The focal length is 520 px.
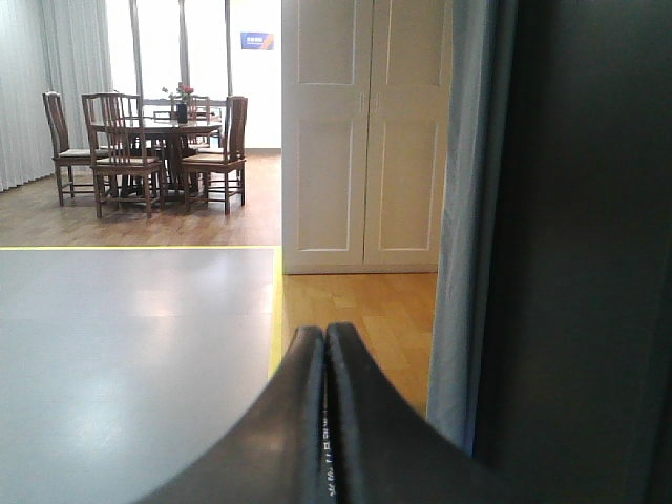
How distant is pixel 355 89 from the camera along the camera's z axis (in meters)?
2.64

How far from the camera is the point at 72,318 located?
2425mm

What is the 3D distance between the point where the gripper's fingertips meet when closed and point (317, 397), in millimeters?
35

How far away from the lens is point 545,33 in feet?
2.91

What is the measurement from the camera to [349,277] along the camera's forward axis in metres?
2.86

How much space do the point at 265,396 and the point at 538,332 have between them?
3.105 feet

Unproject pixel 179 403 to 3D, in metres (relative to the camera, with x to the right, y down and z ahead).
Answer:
(-0.519, 0.603, 1.794)

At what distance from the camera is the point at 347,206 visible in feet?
9.16

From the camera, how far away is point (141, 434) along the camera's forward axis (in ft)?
5.40

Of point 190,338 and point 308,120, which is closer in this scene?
point 190,338

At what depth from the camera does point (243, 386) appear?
1888 millimetres

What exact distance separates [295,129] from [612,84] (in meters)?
2.05

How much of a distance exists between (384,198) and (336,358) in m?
2.73

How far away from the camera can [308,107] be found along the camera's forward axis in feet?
8.65

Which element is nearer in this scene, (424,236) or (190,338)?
(190,338)

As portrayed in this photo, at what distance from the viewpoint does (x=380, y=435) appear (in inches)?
2.86

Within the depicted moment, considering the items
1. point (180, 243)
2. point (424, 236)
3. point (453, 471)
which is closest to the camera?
point (453, 471)

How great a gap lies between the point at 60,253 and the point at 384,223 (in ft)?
7.00

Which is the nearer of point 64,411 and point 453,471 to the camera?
point 453,471

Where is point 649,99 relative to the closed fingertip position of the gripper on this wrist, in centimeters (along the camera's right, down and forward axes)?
(40.2, -19.5, 53.2)

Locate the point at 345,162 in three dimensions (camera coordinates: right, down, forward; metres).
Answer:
(0.094, -0.362, 2.730)

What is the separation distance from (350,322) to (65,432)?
118.1 centimetres

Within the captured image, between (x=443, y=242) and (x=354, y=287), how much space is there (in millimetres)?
1605

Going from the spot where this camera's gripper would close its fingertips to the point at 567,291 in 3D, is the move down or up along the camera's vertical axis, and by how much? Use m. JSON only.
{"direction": "down", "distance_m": 0.068}

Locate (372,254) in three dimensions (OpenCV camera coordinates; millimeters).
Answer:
(245, 137, 2869)

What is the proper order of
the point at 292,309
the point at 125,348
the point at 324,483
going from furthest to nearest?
the point at 292,309
the point at 125,348
the point at 324,483

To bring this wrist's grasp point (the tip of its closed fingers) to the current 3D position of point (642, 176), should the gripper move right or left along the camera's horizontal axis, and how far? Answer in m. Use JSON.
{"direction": "right", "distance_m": 0.402}
